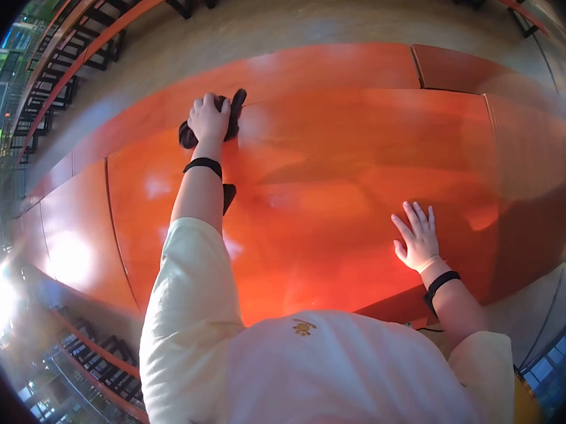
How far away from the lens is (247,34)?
103.7cm

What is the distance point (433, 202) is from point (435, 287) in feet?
0.636

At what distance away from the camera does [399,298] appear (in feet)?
1.796

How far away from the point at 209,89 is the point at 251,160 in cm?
60.5

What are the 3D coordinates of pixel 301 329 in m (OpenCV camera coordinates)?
(0.020, 0.141, 0.233)

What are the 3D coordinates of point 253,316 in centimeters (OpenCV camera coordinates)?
(-8.1, 27.8, 53.0)

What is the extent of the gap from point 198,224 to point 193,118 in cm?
27.1

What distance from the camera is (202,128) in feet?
1.377

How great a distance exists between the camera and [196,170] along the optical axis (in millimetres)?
358

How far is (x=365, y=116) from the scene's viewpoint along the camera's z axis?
1.420 ft

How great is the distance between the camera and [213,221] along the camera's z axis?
0.355m

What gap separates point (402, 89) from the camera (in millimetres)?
443

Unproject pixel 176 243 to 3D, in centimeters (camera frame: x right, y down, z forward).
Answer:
(-14.5, 4.3, 26.9)

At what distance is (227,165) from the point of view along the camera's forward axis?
19.09 inches

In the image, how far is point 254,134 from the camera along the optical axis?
47.9 centimetres

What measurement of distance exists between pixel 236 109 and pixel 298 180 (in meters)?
0.221
